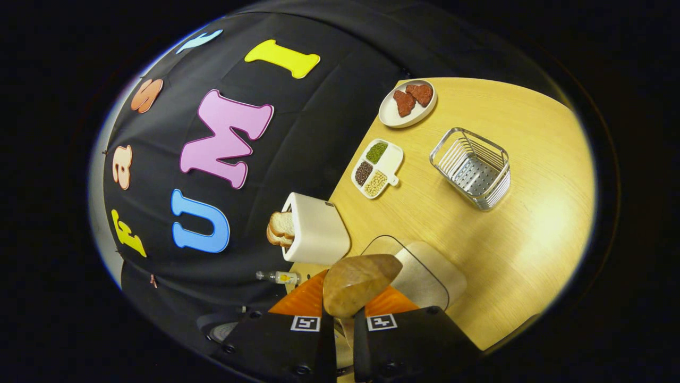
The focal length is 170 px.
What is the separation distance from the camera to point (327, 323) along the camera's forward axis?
0.064 meters

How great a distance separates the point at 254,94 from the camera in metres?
0.455

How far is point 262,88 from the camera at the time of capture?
1.483 ft

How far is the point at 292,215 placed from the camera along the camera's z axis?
1.453ft

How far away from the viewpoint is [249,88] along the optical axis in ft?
1.422

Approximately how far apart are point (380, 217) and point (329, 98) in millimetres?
532

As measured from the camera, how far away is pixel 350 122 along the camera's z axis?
0.632 meters

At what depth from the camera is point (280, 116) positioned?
531mm

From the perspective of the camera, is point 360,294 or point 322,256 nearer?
point 360,294

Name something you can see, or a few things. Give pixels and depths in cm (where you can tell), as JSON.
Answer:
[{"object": "wire chopstick holder", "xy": [472, 167]}, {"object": "wooden table", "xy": [531, 240]}, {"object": "white toaster", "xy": [316, 229], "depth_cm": 41.3}, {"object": "rice container", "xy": [420, 273]}, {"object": "small bottle", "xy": [279, 277], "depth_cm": 61.6}]

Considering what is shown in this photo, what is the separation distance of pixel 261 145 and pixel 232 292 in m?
1.070

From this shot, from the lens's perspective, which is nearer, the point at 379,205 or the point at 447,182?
the point at 447,182

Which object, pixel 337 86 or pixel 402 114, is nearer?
pixel 402 114

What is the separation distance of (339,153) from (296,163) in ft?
0.585

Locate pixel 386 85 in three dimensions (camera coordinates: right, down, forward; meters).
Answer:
(0.209, -0.578, 0.601)

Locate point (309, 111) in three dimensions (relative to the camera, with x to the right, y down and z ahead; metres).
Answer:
(-0.117, -0.363, 0.560)

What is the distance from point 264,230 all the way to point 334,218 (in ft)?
1.299

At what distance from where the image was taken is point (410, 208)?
0.343 metres
